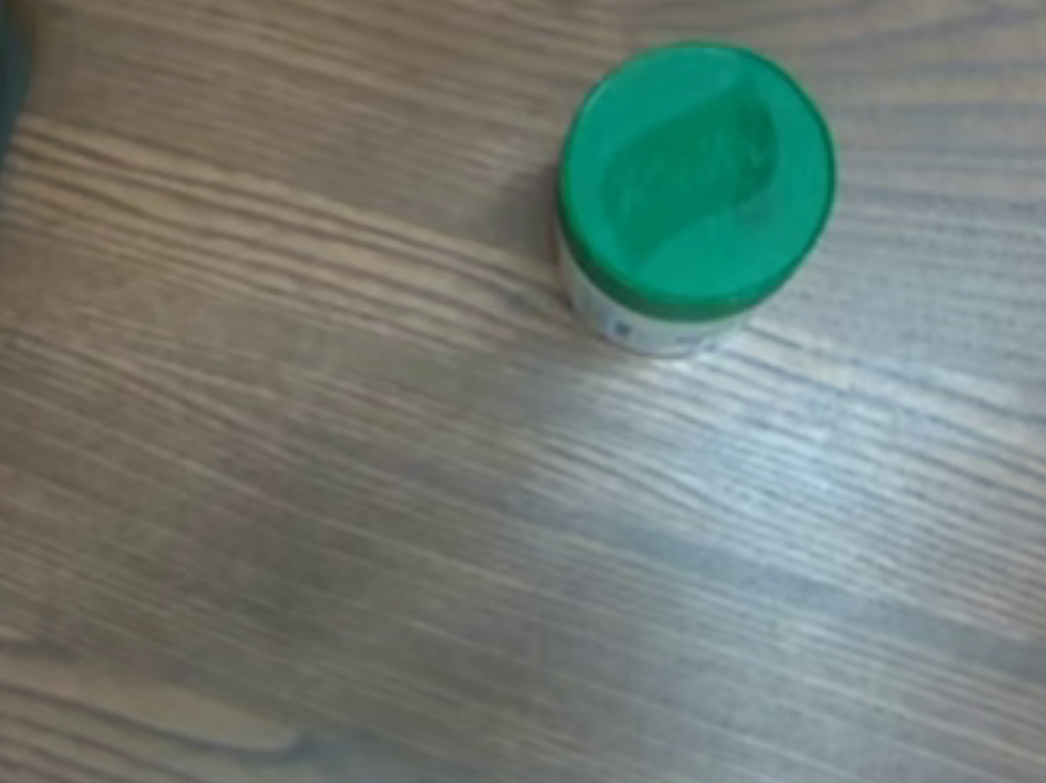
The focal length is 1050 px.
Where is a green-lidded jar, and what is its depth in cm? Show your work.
Position in the image: (697, 174)
Endpoints: (588, 99), (779, 289)
Span in the image = sqrt((779 - 588)^2 + (289 - 99)^2) = 269 px
Actual span: about 6.4 cm
Depth = focal length * actual span / span in the image = 1050 * 6.4 / 269 = 25.0 cm
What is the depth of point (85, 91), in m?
0.350
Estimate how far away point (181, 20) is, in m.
0.351
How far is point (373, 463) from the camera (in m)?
0.327
